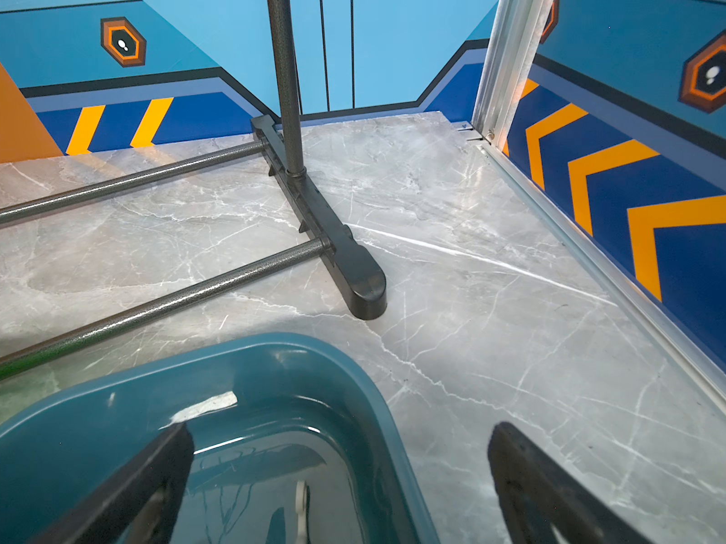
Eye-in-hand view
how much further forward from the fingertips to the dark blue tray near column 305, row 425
1.9 inches
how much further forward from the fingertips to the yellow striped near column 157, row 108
14.5 inches
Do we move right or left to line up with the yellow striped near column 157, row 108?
left
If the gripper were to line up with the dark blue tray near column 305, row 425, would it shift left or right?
left
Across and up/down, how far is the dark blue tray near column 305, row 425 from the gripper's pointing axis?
left 0.8 inches, down 2.2 inches
